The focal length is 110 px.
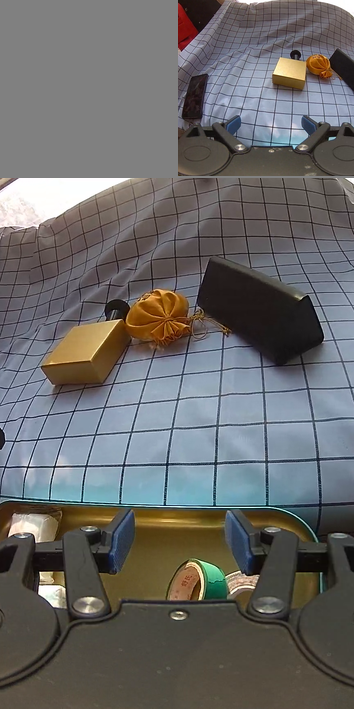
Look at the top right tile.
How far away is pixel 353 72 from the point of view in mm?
258

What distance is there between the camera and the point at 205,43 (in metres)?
0.355

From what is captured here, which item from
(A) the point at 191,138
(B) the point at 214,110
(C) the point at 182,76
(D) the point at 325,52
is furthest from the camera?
(D) the point at 325,52

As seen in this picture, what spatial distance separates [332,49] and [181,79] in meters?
0.643

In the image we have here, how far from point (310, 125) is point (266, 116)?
0.148 m

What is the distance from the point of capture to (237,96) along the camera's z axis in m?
0.287

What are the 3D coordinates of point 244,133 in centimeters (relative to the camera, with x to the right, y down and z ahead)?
(-5.0, 10.4, 23.0)

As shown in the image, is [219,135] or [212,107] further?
[212,107]

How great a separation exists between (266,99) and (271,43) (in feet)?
0.835

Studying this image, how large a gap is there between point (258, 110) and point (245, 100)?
0.047 metres

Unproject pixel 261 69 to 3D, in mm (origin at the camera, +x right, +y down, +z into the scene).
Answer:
(-14, -62, 349)

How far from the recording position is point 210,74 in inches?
14.07

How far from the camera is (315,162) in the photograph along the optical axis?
0.043m

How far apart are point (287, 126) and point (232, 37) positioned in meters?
0.465

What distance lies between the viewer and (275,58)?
38.3cm

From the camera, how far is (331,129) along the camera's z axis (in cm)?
8.1

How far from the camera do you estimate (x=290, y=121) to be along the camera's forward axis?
0.768 feet

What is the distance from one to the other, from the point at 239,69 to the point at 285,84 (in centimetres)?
16.3

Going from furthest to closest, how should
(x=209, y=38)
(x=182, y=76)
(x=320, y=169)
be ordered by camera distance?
(x=209, y=38), (x=182, y=76), (x=320, y=169)

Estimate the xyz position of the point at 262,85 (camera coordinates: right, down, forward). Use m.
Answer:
(-0.010, -0.006, 0.303)

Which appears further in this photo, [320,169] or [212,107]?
[212,107]

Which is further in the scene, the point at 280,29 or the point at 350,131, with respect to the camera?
the point at 280,29

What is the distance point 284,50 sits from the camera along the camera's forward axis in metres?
0.414
